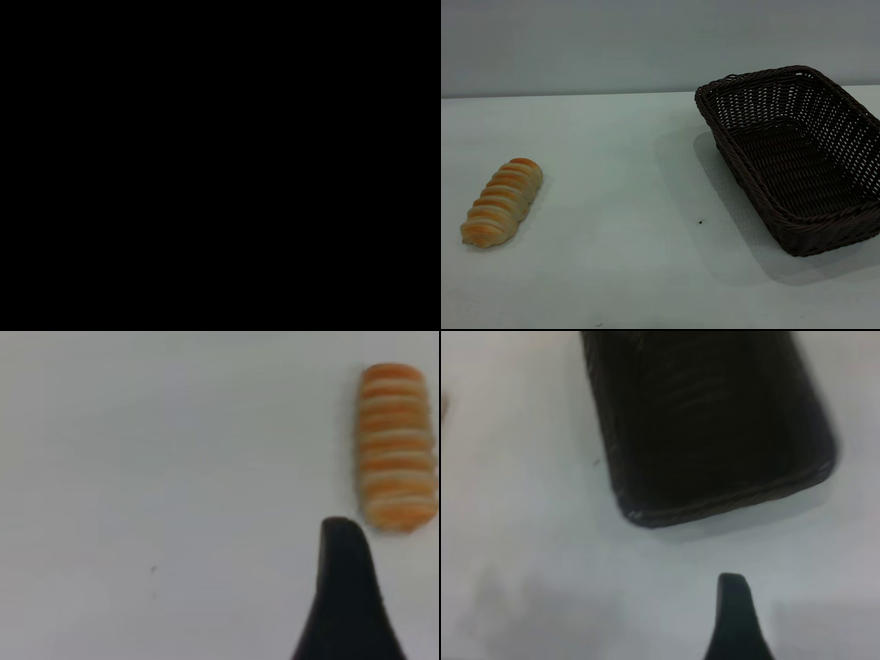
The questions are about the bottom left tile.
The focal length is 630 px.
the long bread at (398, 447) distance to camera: 51.0 cm
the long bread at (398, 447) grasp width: 6.2 cm
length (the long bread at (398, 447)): 14.7 cm
